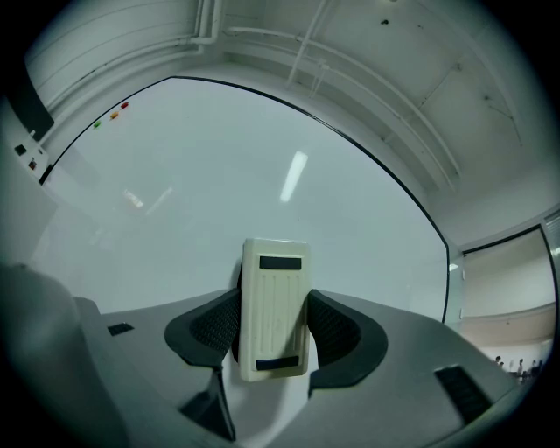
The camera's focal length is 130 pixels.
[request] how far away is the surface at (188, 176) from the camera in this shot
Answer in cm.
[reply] ~13.6 centimeters
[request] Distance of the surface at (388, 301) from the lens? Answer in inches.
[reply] ~5.3 inches
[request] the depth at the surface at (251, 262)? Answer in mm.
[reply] ~92 millimeters
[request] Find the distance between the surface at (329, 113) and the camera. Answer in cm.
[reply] ~109.5 centimeters
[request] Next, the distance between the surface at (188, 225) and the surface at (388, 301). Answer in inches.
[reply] ~10.3 inches
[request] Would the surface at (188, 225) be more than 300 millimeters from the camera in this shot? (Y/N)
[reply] N
